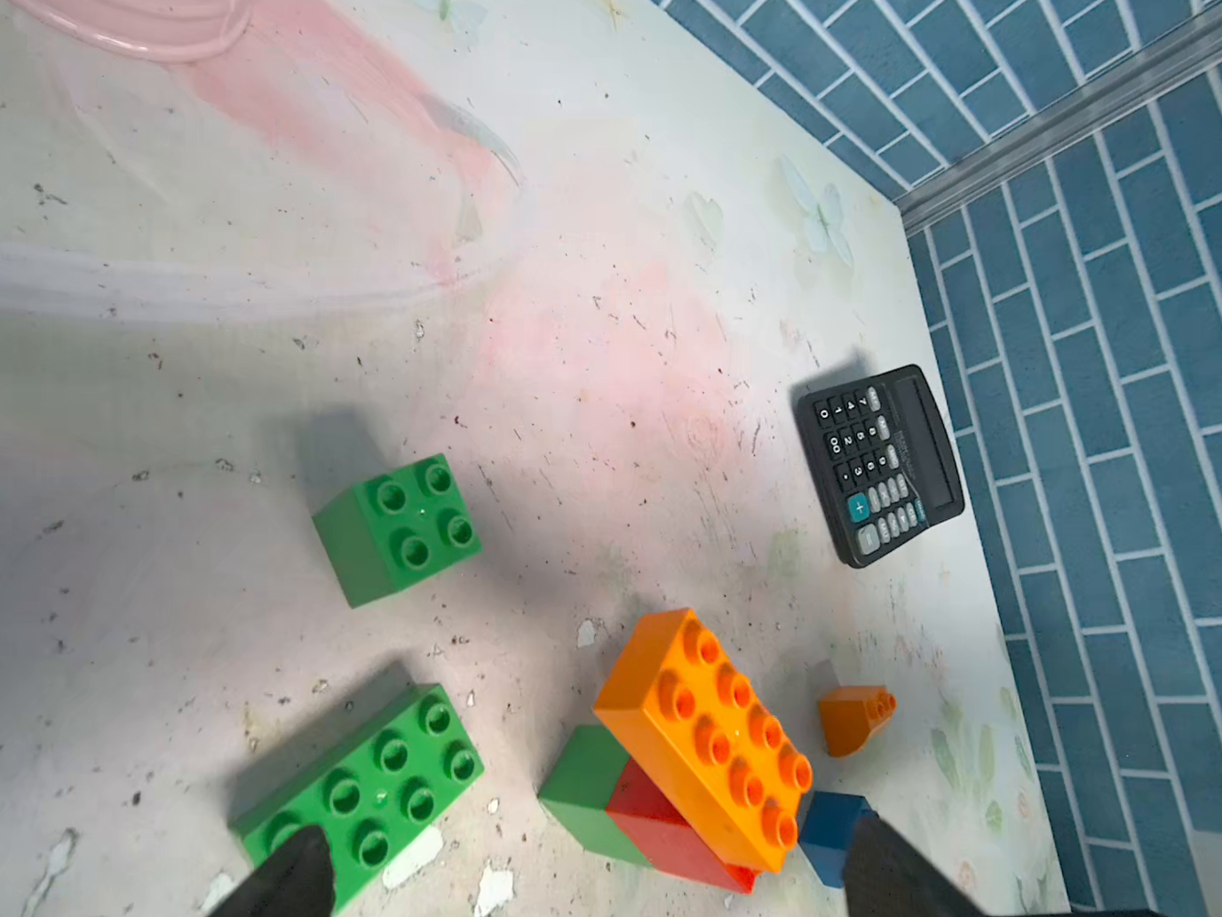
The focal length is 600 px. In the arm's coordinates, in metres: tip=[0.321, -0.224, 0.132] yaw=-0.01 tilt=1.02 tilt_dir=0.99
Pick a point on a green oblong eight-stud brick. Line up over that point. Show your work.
Green oblong eight-stud brick: pixel (360, 782)
Spot straight below the gripper: (355, 782)
Offset right in the picture ≈ 0.002 m
Offset up in the picture ≈ 0.000 m
Picture right, in the arm's axes = (cos(yaw), sin(yaw)) = (cos(-0.01), sin(-0.01)) = (1.000, -0.010)
Picture up, in the arm's axes = (-sin(yaw), cos(yaw)) = (0.010, 1.000)
Move = offset right × picture right + offset up × picture up = 0.002 × (1.000, -0.010) + 0.000 × (0.010, 1.000) = (0.002, 0.000) m
Target = tip + move = (0.321, -0.224) + (0.002, 0.000) = (0.323, -0.224) m
Distance to move = √(0.002² + 0.000²) = 0.002 m
Lined up to begin with (within 0.02 m)? 0.002 < 0.02, so yes
